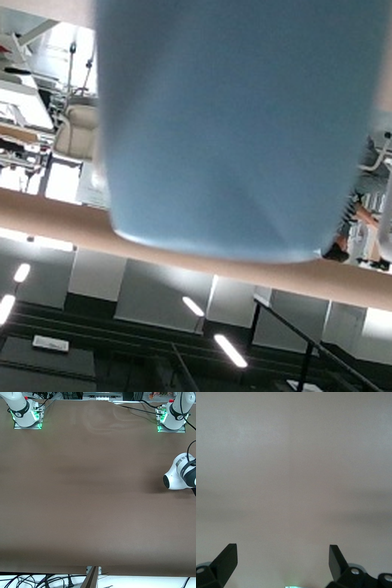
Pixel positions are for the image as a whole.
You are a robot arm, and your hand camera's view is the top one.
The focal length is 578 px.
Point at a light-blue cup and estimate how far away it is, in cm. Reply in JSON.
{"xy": [242, 51], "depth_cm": 13.4}
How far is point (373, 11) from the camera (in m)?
0.132
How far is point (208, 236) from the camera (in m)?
0.149
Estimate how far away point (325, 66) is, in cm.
13.4
